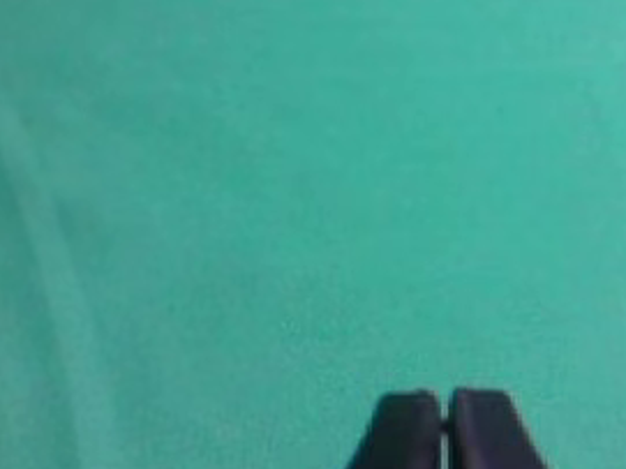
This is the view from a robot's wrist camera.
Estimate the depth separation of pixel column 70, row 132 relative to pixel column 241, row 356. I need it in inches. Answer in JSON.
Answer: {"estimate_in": 3.0}
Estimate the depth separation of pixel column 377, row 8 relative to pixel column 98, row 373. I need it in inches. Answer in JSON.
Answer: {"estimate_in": 4.1}
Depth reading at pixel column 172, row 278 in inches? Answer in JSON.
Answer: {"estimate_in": 12.8}
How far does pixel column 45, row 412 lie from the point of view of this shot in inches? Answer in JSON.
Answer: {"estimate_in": 11.7}
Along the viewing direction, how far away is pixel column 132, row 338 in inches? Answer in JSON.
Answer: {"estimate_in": 12.3}
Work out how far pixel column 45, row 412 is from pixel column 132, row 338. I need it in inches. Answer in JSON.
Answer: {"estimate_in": 1.1}
